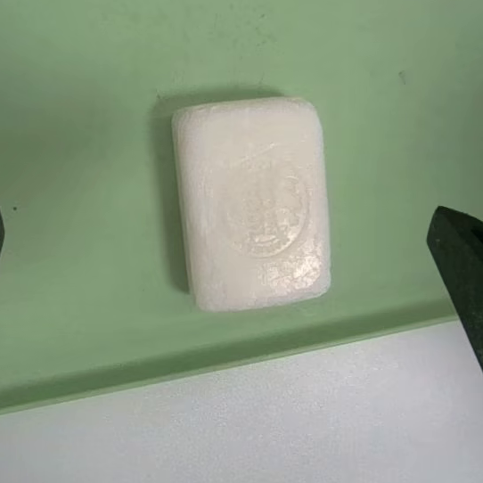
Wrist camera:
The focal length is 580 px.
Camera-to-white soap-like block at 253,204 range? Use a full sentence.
The white soap-like block at 253,204 sits 23.4 centimetres from the camera.
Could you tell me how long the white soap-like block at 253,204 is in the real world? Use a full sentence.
End to end, the white soap-like block at 253,204 spans about 8.6 centimetres.
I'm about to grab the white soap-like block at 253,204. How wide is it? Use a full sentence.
The width across the white soap-like block at 253,204 works out to 6.1 centimetres.
